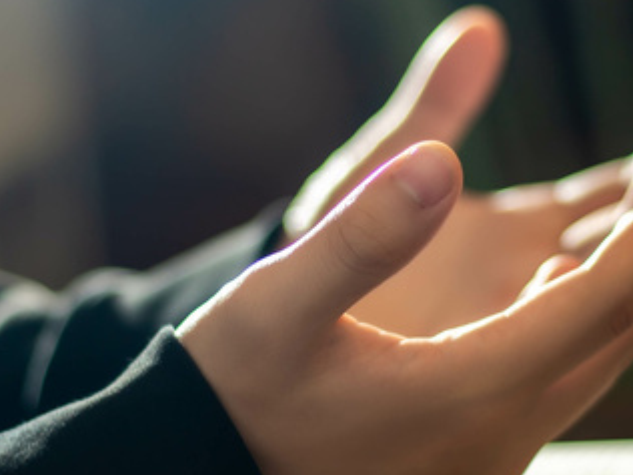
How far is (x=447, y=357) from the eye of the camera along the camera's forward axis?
41cm

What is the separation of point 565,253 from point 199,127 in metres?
1.24

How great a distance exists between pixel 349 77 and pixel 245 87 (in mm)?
143

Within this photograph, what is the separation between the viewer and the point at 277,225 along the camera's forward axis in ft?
1.96

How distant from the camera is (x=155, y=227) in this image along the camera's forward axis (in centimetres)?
184

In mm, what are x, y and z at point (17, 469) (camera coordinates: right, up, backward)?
(-86, -67, -389)

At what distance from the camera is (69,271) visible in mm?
1871

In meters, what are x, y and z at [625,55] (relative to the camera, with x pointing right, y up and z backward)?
(0.32, 0.19, -1.34)

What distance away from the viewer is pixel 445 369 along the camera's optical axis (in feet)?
1.33

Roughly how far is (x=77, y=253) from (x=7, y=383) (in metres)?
1.30

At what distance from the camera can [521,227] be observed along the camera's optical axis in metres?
0.66

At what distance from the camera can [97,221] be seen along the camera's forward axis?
73.1 inches

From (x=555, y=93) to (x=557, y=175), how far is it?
0.09 meters

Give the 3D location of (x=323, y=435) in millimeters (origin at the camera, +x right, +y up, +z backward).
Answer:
(2, -60, -400)

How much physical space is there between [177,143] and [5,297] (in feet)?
3.97

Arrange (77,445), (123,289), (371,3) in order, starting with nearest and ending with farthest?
1. (77,445)
2. (123,289)
3. (371,3)

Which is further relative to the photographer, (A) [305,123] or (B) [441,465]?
(A) [305,123]

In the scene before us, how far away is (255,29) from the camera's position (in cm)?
181

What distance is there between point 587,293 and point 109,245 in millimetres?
1489

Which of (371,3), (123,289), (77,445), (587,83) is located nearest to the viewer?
(77,445)

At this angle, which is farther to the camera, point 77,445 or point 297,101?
point 297,101

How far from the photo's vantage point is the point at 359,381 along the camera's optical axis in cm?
40

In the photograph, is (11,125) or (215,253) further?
(11,125)
